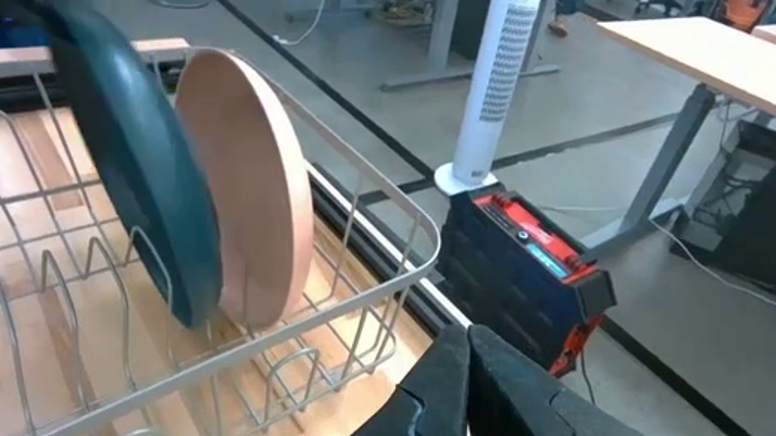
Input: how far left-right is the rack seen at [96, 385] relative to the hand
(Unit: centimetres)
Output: Estimate: 24.0 centimetres left.
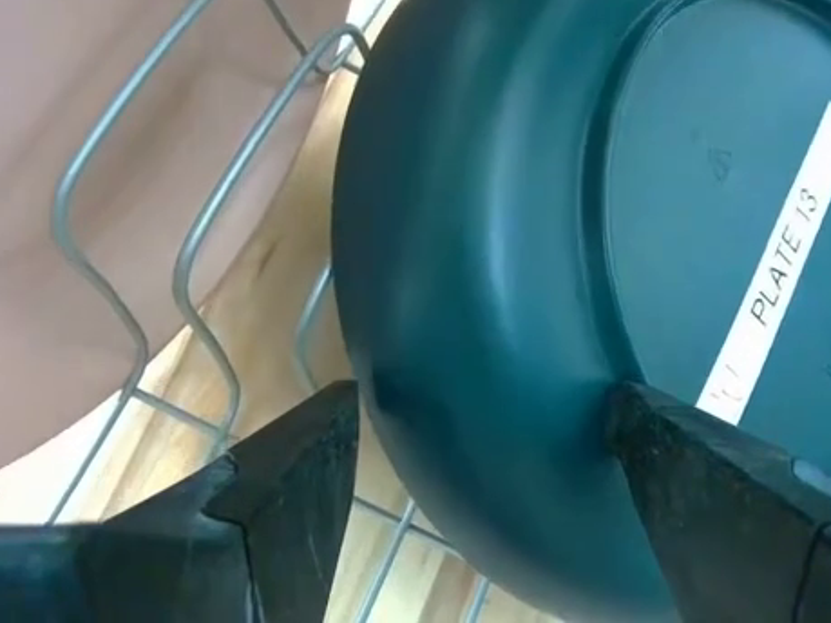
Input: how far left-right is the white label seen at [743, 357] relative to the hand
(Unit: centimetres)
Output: Estimate: 5.6 centimetres right.
